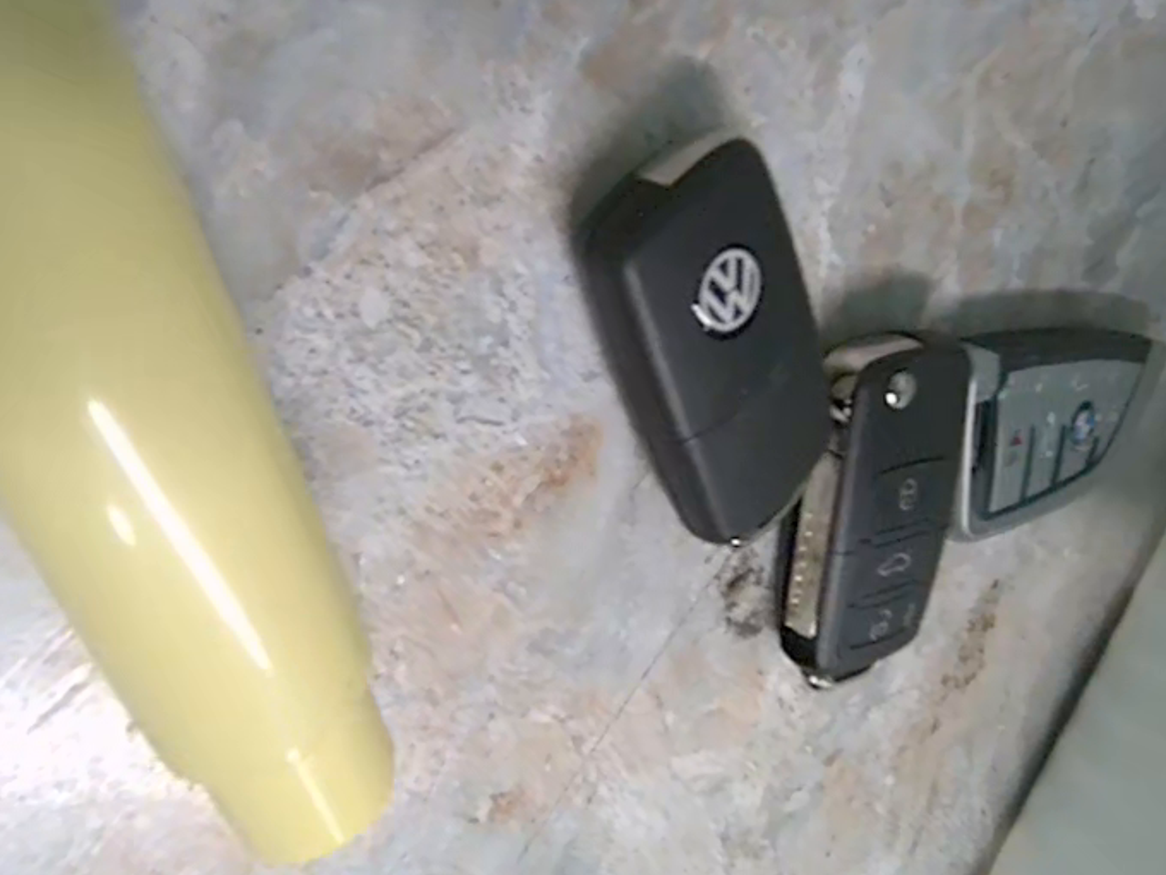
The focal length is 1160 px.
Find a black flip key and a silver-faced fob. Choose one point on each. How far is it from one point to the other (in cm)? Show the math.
Black flip key: pixel (878, 496), depth ≈ 21.2 cm
Silver-faced fob: pixel (1050, 381), depth ≈ 23.6 cm
Difference in the image plane ≈ 4.8 cm
Depth difference = 23.6 - 21.2 = 2.4 cm
Distance = sqrt(difference in the image plane^2 + depth difference^2) = sqrt(4.8^2 + 2.4^2) = 5.4 cm
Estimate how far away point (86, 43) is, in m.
0.11
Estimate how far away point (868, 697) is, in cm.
26.2
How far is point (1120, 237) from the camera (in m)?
0.26
